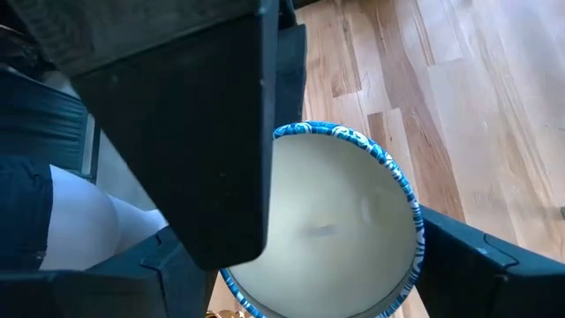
Question: Is the blue-patterned cup at pixel x=336, y=266 close enough for the gripper's fingertips, given they can travel 0.045 m at most?
Answer: yes

Question: Looking through the camera, how would the blue patterned candle tin at pixel x=330, y=129 have to move, left/right, up/down and forward/back, to end up at the blue-patterned cup at pixel x=336, y=266?
Answer: 0.003 m to the right, then 0.041 m down, then 0.007 m forward

